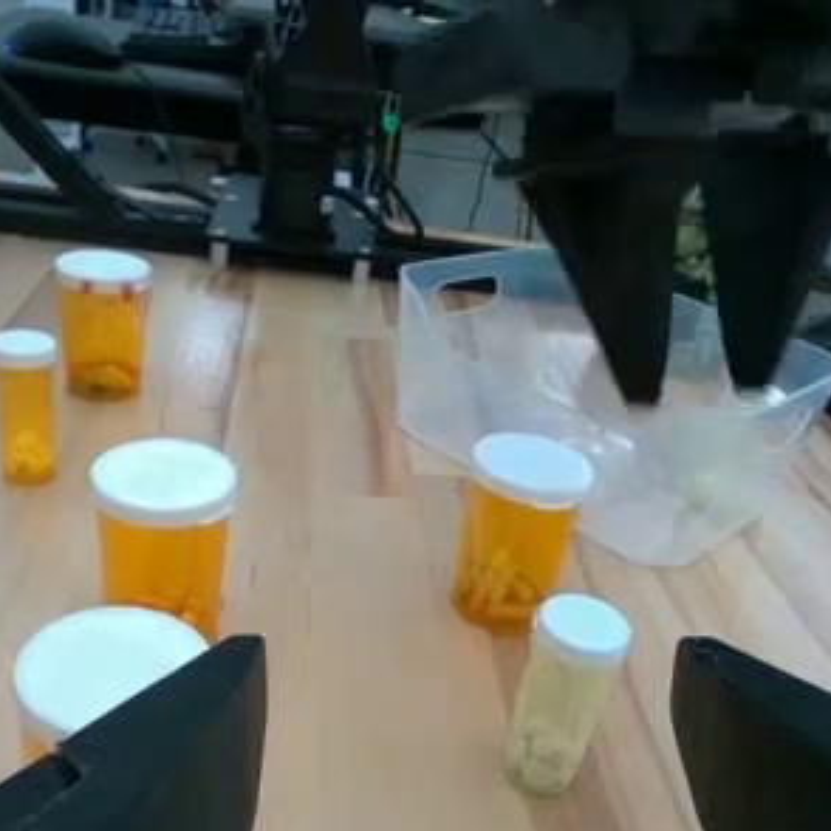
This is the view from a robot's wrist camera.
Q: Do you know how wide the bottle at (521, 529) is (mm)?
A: 42 mm or so.
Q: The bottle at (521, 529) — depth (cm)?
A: Somewhere near 33.9 cm.
